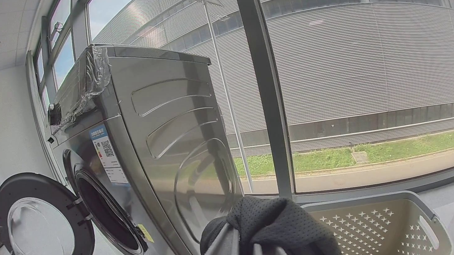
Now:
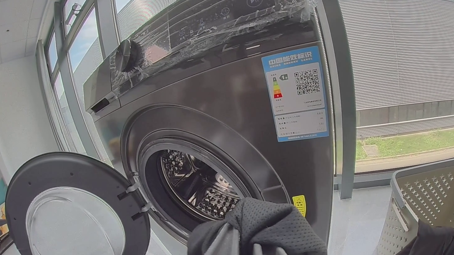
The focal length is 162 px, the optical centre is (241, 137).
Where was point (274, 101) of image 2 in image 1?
[101, 158]
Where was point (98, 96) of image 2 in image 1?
[48, 134]
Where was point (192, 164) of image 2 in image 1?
hidden
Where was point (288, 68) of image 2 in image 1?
[98, 139]
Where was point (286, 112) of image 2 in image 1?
[107, 166]
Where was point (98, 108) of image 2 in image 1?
[51, 141]
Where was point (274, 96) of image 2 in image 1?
[99, 155]
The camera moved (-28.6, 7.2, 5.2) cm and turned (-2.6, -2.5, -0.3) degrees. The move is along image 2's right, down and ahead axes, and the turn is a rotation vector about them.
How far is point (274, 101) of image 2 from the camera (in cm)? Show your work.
Same point in image 1: (101, 158)
Lens distortion: too large to triangulate
Estimated depth ≈ 19.7 cm
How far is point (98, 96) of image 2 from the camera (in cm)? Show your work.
Same point in image 1: (48, 134)
Lens distortion: too large to triangulate
Estimated depth ≈ 31.4 cm
